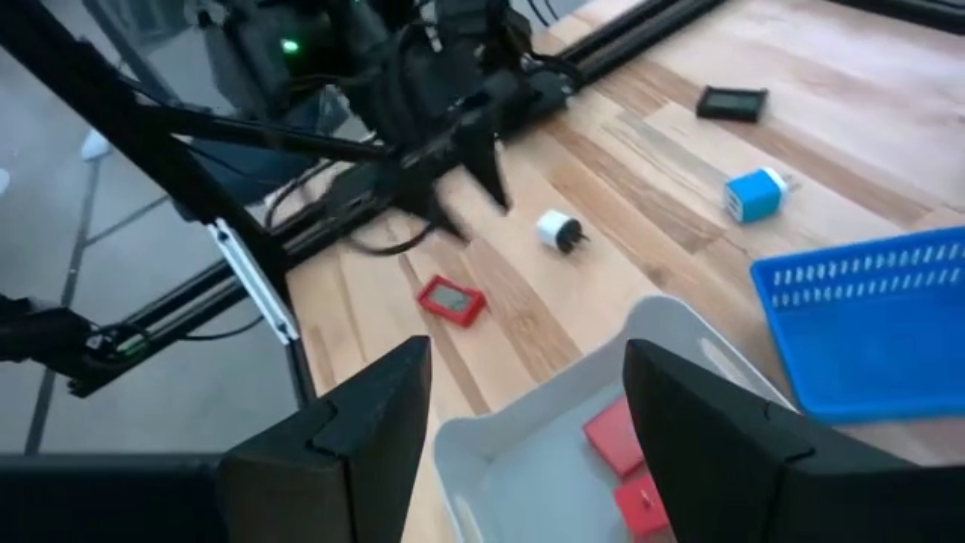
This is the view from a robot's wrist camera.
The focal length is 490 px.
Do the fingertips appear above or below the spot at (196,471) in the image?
Above.
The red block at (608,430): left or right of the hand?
Right.
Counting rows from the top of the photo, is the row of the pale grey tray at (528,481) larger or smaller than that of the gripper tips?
Larger.
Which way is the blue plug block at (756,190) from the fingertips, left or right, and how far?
22.2 cm right.
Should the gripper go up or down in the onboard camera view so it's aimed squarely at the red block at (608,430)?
Down.
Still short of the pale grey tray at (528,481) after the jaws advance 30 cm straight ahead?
Nope.
